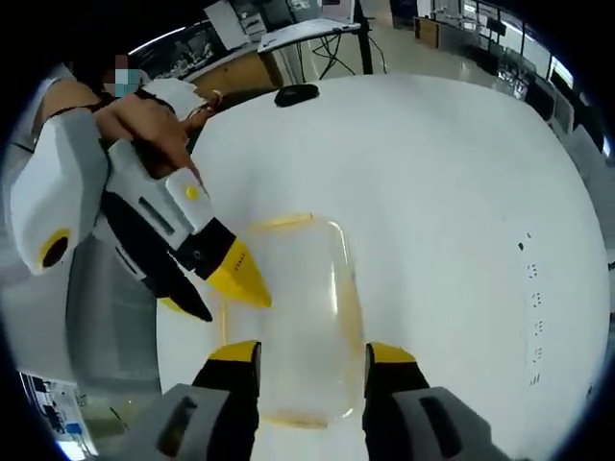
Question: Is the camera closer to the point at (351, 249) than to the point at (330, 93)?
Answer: Yes.

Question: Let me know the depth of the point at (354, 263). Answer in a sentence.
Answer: Measured from the camera, the point at (354, 263) is 222 millimeters away.

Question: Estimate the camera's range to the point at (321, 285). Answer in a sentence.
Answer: The depth of the point at (321, 285) is 223 millimeters.

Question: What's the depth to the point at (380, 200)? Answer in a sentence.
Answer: In camera coordinates, the point at (380, 200) has a depth of 241 millimeters.

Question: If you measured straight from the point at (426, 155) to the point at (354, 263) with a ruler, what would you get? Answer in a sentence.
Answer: The actual distance between the point at (426, 155) and the point at (354, 263) is close to 205 millimeters.

